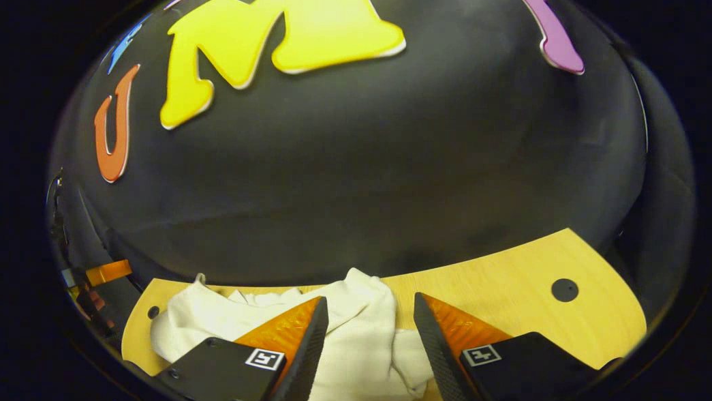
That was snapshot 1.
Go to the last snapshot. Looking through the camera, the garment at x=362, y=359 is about 18.4 cm away.
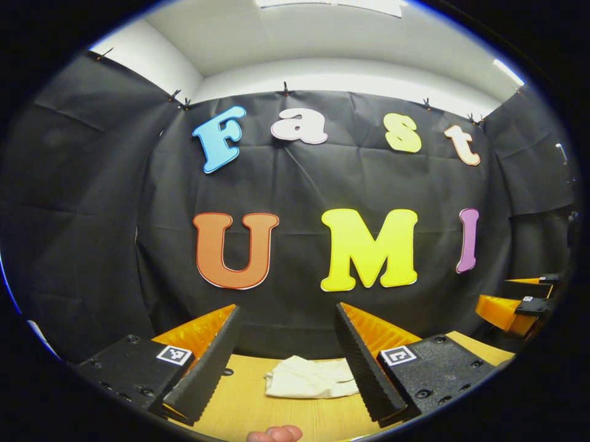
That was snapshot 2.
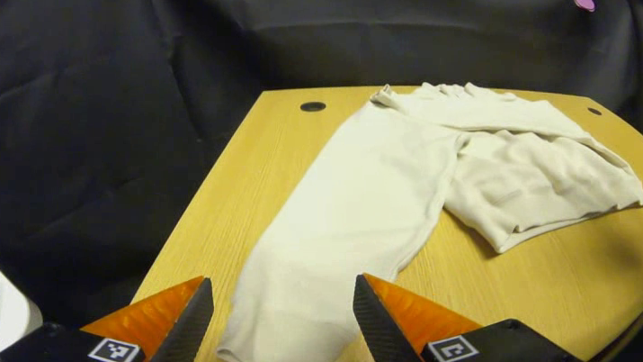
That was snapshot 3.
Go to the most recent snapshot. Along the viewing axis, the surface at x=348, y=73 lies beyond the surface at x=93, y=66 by 24.8 cm.
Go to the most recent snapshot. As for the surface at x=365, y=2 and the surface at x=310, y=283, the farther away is the surface at x=365, y=2.
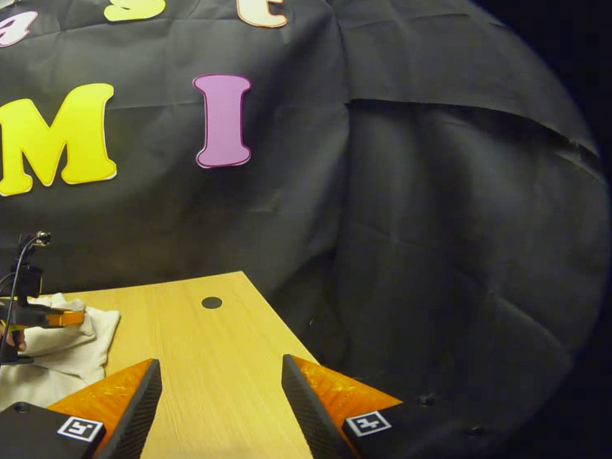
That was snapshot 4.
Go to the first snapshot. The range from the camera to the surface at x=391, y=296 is 27.7 cm.
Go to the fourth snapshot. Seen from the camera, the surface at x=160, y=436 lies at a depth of 22.7 cm.
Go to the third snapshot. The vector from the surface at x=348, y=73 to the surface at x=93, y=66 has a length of 61.3 cm.
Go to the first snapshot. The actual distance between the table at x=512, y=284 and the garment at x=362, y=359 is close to 24.3 cm.
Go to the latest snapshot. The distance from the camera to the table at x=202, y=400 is 32.4 cm.
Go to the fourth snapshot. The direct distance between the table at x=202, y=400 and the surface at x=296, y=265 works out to 60.4 cm.
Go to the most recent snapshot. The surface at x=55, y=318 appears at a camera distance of 26.9 cm.
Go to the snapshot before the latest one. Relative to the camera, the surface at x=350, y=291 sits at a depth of 21.0 cm.
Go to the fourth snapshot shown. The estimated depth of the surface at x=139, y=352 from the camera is 38.9 cm.
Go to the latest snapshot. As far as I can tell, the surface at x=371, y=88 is 72.5 cm from the camera.
